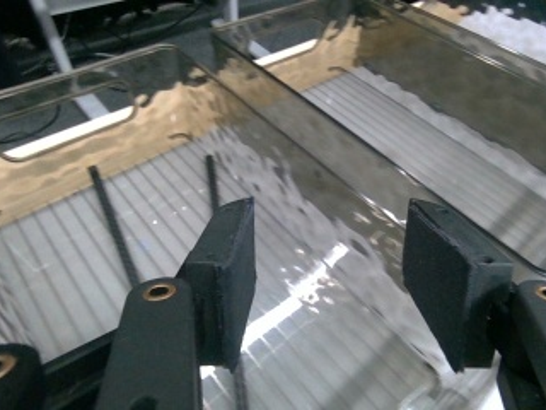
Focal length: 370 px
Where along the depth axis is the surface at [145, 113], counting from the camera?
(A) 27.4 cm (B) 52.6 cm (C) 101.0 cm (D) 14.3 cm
A
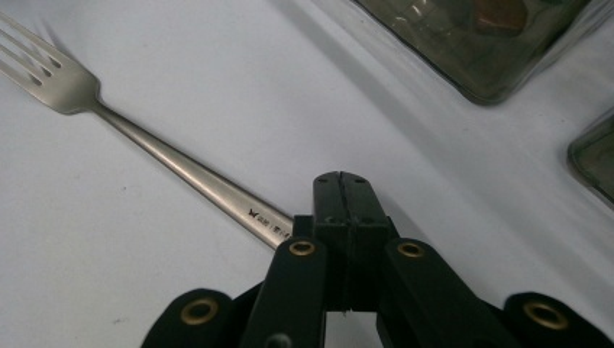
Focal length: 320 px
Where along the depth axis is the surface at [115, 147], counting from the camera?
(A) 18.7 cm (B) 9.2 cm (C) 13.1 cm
C
